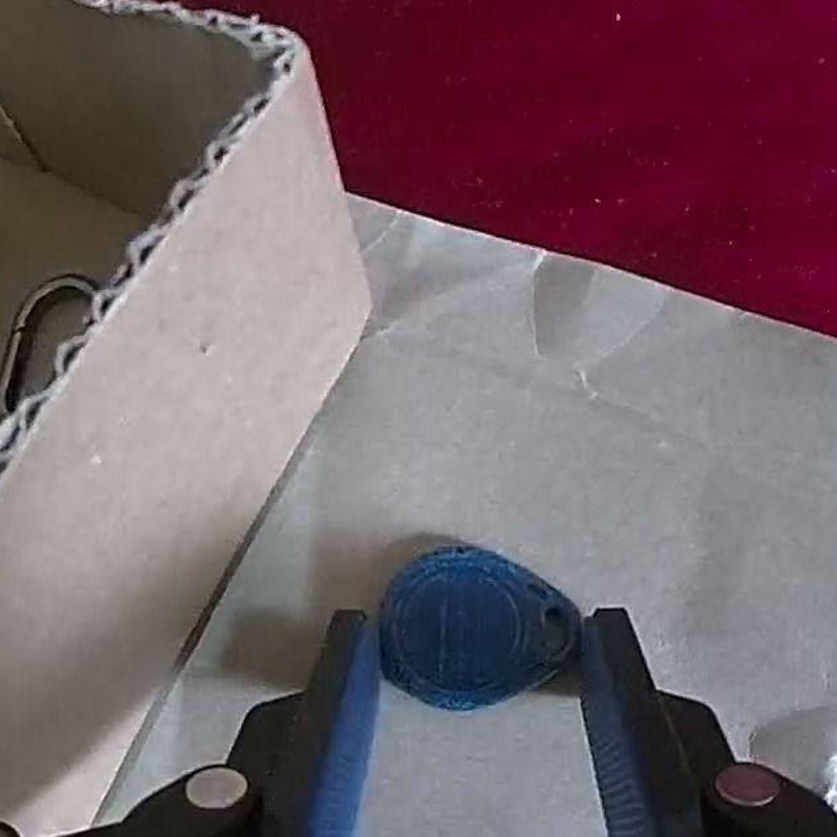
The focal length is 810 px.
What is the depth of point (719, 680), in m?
0.122
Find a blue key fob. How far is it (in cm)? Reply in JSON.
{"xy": [478, 629], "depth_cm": 12.2}
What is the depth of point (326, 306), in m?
0.117
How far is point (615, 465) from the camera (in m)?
0.133
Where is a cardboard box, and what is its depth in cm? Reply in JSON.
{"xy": [183, 436], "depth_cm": 9.3}
